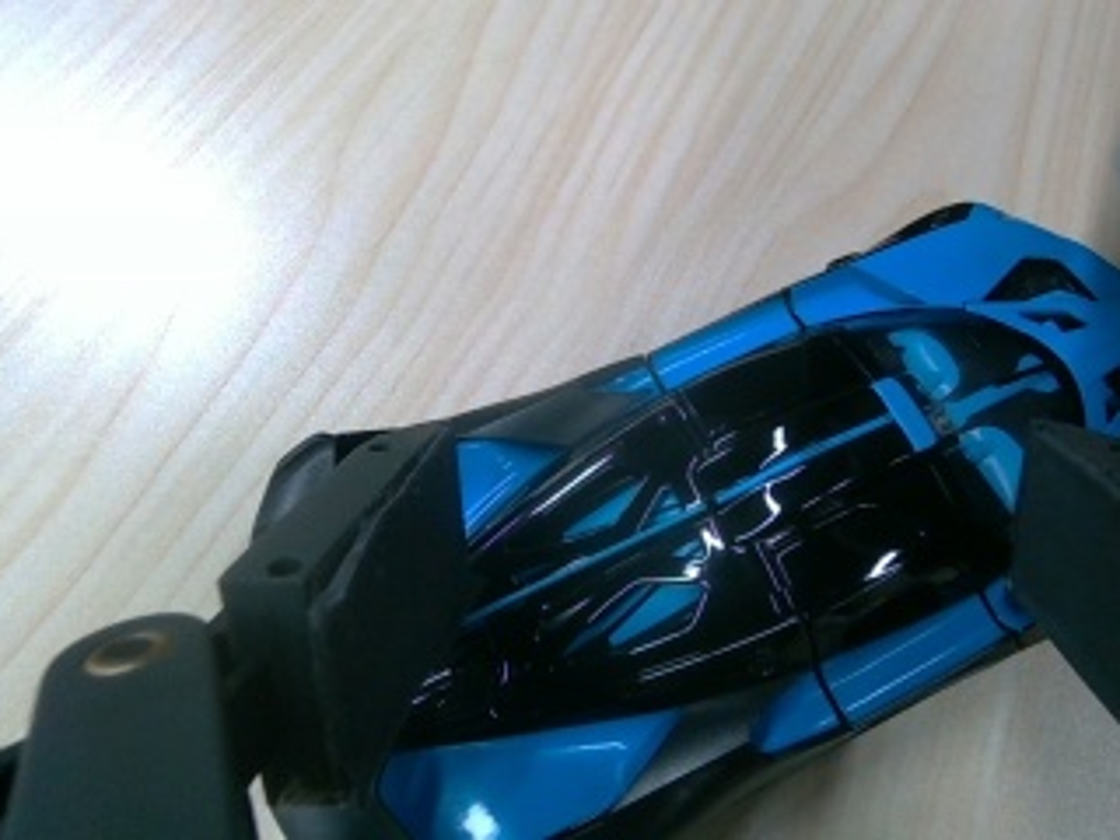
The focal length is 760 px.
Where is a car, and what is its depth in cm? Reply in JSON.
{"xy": [740, 498], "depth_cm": 9.3}
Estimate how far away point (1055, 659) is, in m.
0.122
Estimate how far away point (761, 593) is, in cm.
8.8
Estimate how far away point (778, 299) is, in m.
0.111
